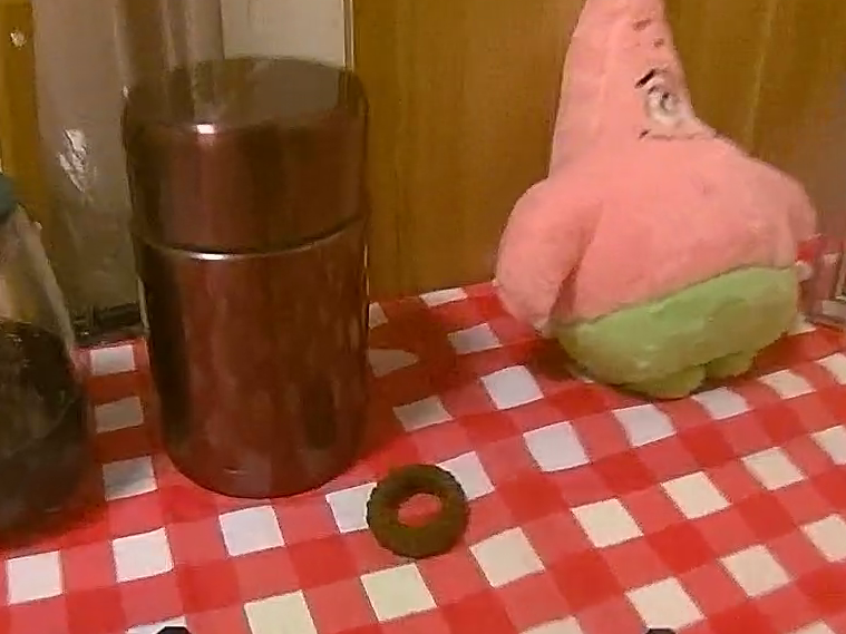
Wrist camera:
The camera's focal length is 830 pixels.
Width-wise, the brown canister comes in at 9.9 centimetres.
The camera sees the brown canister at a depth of 30.4 centimetres.
